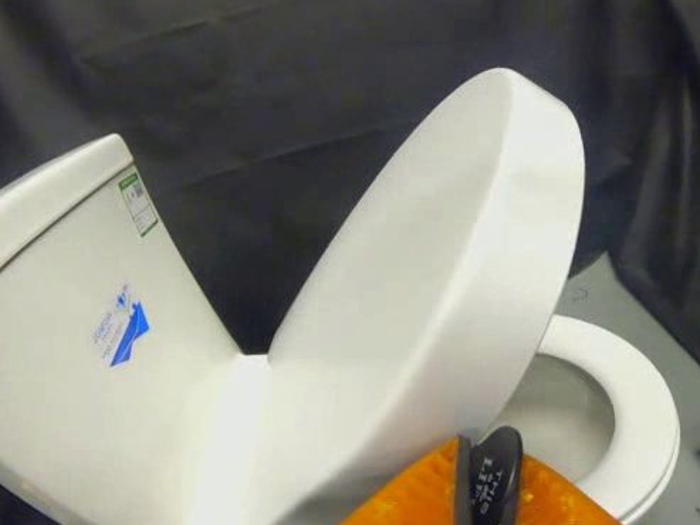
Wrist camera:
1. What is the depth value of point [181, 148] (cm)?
around 98.6 centimetres
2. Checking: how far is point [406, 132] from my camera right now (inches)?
around 40.0 inches
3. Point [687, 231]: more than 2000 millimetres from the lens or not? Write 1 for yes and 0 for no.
0
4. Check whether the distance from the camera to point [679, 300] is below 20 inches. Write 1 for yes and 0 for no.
0
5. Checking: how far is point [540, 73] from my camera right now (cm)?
around 97.4 centimetres
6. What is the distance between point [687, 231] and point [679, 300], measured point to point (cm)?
around 21.1 centimetres
